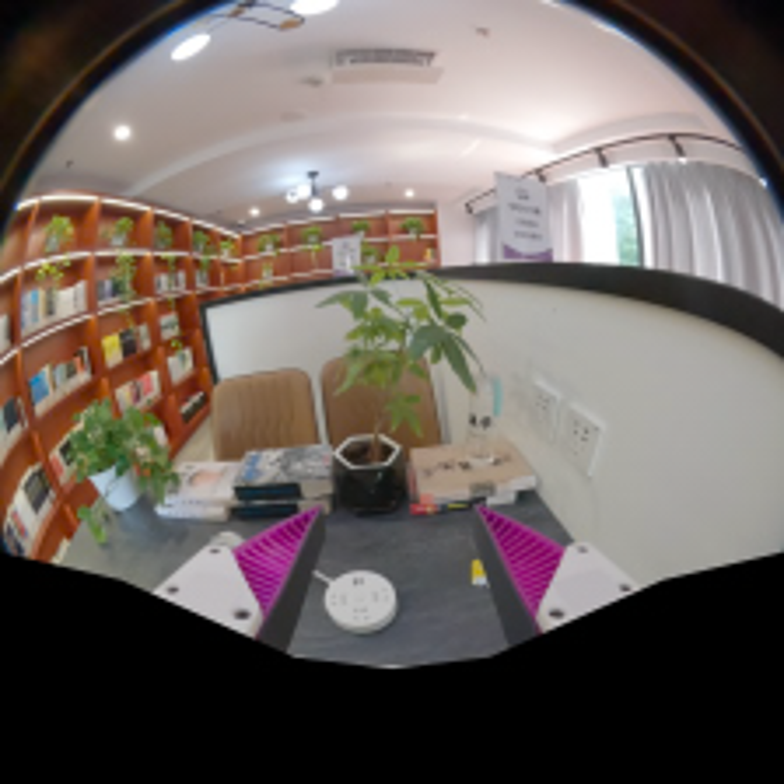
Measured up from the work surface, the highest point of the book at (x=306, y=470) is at 9 centimeters.
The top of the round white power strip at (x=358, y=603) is 3 centimeters above the work surface.
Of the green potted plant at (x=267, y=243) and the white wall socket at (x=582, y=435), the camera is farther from the green potted plant.
